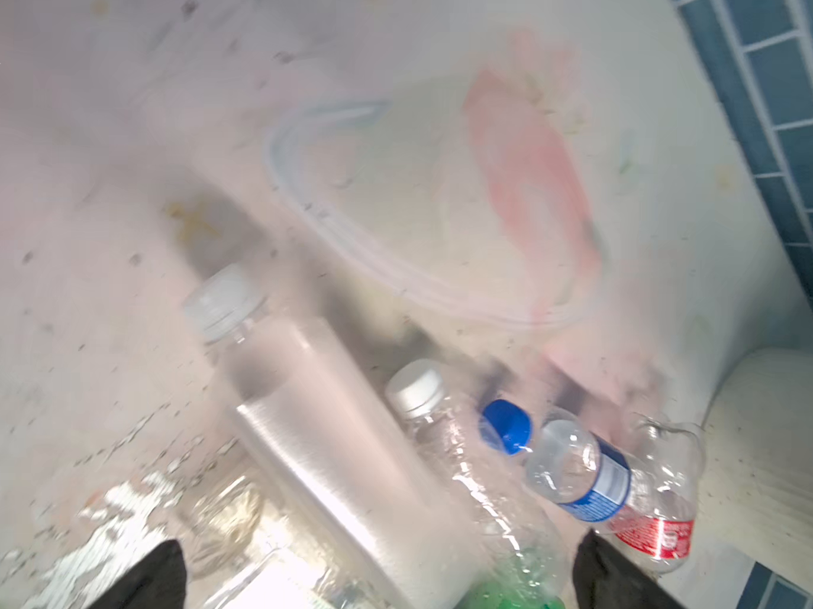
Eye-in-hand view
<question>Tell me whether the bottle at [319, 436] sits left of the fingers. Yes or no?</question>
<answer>Yes</answer>
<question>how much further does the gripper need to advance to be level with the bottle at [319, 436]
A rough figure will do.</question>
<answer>0.07 m</answer>
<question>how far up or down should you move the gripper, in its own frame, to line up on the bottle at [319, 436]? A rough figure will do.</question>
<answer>Down: 0.03 m</answer>
